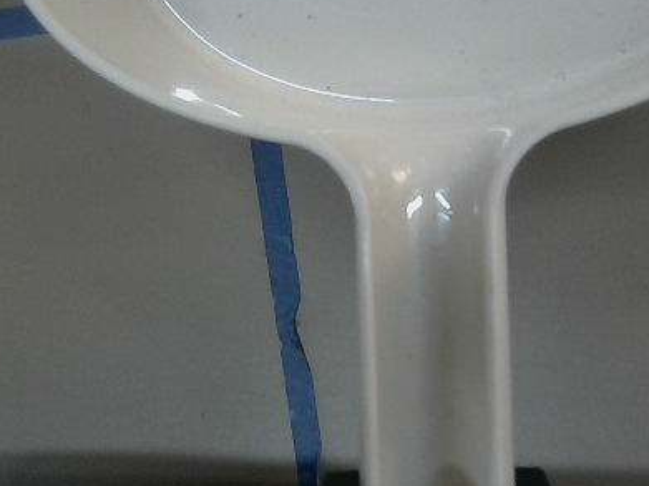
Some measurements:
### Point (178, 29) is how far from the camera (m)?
0.228m.

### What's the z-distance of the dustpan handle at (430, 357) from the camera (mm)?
160mm.

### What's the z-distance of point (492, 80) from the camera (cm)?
21.4cm.

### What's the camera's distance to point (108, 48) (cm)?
18.7cm.

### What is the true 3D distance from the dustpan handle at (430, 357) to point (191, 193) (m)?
0.125m.

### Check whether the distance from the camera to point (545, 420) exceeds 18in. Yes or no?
No.

